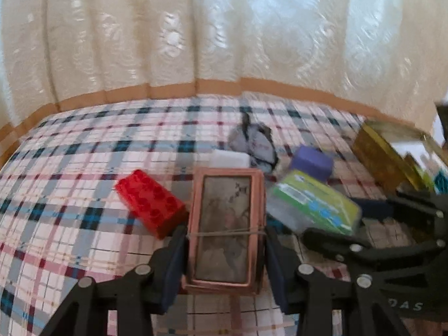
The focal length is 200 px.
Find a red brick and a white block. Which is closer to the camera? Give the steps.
Red brick: at (150, 199), depth ≈ 15.0 cm
White block: at (230, 158), depth ≈ 18.6 cm
Comparison: 15.0 < 18.6
Answer: red brick
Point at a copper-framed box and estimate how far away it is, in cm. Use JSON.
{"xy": [225, 229], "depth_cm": 10.6}
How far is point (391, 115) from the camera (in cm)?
36.8
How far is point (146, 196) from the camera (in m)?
0.151
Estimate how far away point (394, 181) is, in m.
0.184
